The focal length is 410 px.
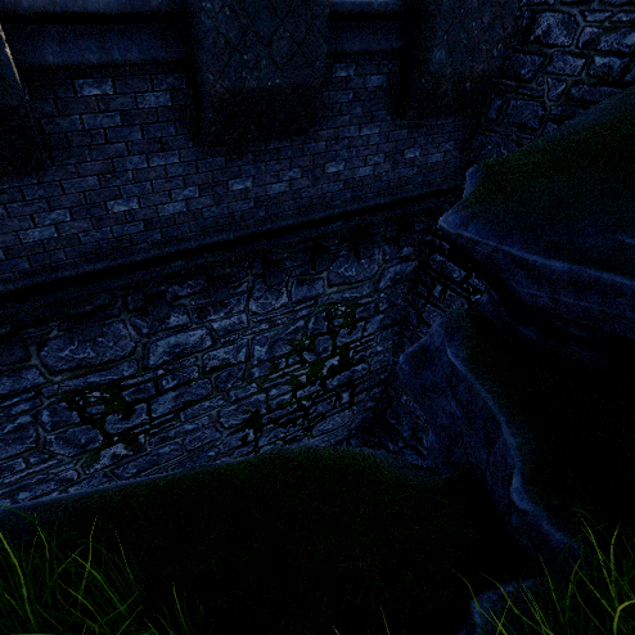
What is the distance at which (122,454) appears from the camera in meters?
7.56

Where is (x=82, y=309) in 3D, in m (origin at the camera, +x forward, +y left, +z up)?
(5.19, 3.10, 0.11)

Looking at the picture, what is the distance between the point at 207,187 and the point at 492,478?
14.4 ft

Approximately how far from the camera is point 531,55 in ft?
20.7

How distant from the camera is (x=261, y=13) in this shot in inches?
156

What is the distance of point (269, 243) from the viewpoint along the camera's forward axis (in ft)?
20.6

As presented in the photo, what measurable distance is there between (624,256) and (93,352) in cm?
639

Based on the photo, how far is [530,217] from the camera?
3.72 m

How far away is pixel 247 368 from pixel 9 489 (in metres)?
4.57

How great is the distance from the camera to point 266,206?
579 centimetres

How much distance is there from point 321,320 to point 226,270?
3.00 metres

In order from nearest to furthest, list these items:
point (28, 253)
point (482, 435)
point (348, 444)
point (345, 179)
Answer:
1. point (482, 435)
2. point (28, 253)
3. point (345, 179)
4. point (348, 444)

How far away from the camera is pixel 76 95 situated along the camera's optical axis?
3.88 meters

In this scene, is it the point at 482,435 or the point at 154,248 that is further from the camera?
the point at 154,248

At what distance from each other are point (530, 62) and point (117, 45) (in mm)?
5668

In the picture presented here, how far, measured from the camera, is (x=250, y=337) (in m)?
7.75

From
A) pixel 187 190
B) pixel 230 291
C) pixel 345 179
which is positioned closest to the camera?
pixel 187 190

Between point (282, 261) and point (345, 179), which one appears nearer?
point (345, 179)

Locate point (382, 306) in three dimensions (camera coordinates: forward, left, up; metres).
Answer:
(9.59, -1.45, 0.23)

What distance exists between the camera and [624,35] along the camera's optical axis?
541 cm

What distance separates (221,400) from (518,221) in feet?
21.0

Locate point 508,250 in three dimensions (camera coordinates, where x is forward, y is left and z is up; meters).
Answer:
(3.71, -1.63, 0.57)
